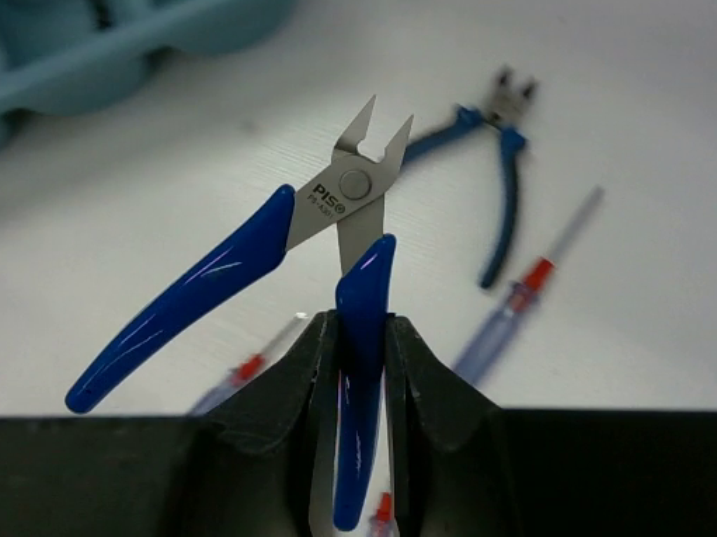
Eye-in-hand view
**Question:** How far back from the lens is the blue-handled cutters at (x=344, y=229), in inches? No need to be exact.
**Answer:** approx. 5 in

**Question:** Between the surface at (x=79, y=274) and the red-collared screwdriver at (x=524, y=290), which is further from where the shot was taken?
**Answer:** the surface at (x=79, y=274)

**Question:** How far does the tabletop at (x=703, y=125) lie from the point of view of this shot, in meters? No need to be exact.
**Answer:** approx. 0.36 m

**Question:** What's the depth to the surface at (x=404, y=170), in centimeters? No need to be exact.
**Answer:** approx. 39 cm

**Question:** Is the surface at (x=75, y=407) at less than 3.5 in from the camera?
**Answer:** no

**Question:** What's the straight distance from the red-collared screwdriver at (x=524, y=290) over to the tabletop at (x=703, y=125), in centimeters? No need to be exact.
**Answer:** approx. 17 cm

